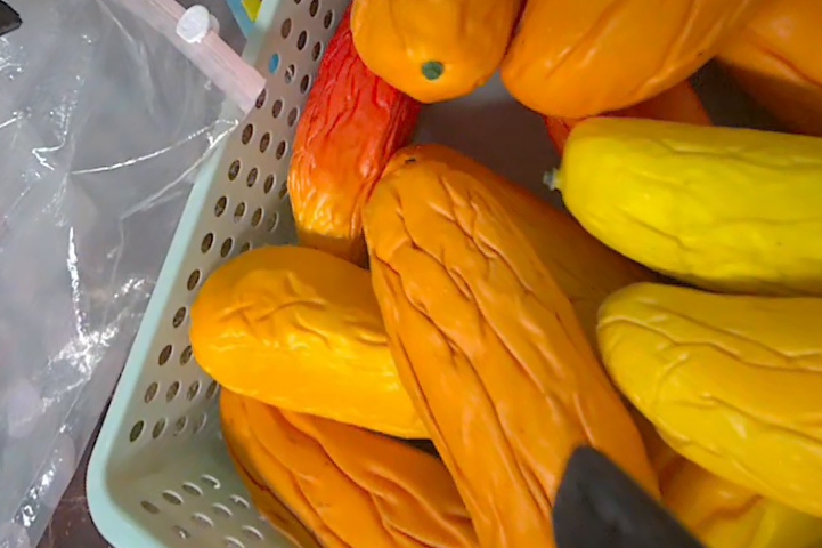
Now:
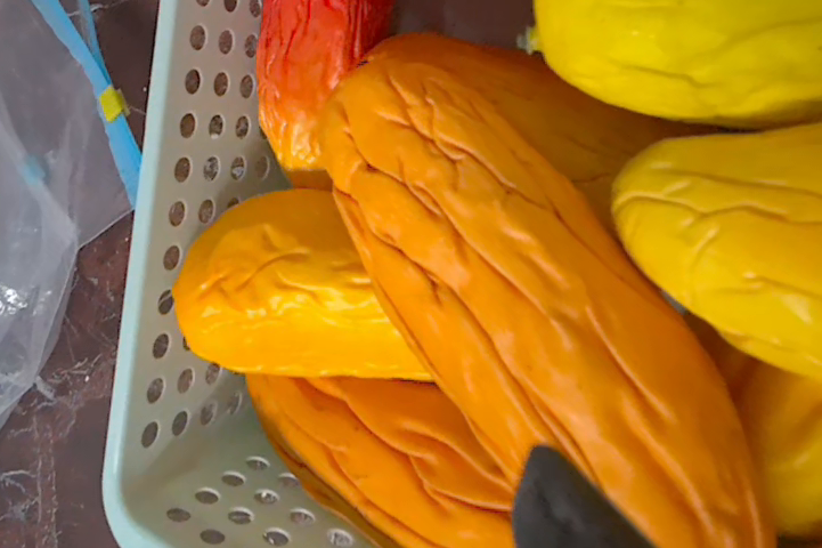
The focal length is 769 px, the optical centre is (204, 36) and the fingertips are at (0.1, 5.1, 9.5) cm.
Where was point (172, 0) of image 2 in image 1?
[251, 62]
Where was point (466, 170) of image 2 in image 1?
[496, 267]
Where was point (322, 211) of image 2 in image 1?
[341, 272]
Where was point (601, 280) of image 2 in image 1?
[585, 376]
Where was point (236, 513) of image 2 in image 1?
[197, 518]
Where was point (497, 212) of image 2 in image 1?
[516, 305]
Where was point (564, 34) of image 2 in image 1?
[589, 183]
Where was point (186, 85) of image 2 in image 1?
[242, 135]
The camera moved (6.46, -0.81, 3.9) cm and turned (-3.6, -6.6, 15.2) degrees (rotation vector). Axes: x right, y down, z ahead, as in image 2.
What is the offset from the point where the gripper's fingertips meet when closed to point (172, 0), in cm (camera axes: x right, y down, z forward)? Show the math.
In image 1: (251, 62)
Lens distortion: small
Without the rotation = (251, 62) rotated by (3.6, 6.6, -15.2) degrees = (339, -11)
Disparity in x = 339 − 172 = 167 px
Pixels from centre = 339 − 204 = 135 px
Depth = (focal length × move right − pixels from centre × move ahead) / disparity = (769 × 6.46 − 135 × 3.9) / 167 = (4967.74 − 526.5) / 167 = 4441.24 / 167 = 26.6 cm
Right of the camera = (x − centre x) × depth / focal length = (172 − 204) × 26.6 / 769 = -1.1 cm
Down from the camera = (y − centre y) × depth / focal length = (0 − 36) × 26.6 / 769 = -1.2 cm
From the fingertips = (right, down, depth) − fingertips = (-1.1, -1.2, 26.6) − (0.1, 5.1, 9.5) = (-1.2, -6.3, 17.1) cm
Is that point where the fingertips would close? no
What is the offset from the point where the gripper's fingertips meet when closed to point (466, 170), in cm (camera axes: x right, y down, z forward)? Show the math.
In image 1: (496, 267)
Lens distortion: small
Without the rotation = (496, 267) rotated by (3.6, 6.6, -15.2) degrees = (644, 128)
Disparity in x = 644 − 466 = 178 px
Pixels from centre = 644 − 204 = 440 px
Depth = (focal length × move right − pixels from centre × move ahead) / disparity = (769 × 6.46 − 440 × 3.9) / 178 = (4967.74 − 1716) / 178 = 3251.74 / 178 = 18.3 cm
Right of the camera ≈ 6.3 cm
Down from the camera ≈ 3.0 cm
From the fingertips = (right, down, depth) − fingertips = (6.3, 3.0, 18.3) − (0.1, 5.1, 9.5) = (6.2, -2.1, 8.8) cm
Is that point where the fingertips would close? no
